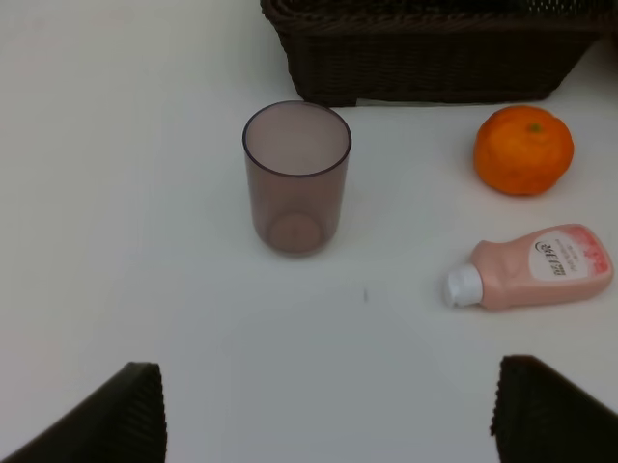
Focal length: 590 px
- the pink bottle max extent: 114 mm
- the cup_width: 64 mm
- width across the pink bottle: 49 mm
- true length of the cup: 112 mm
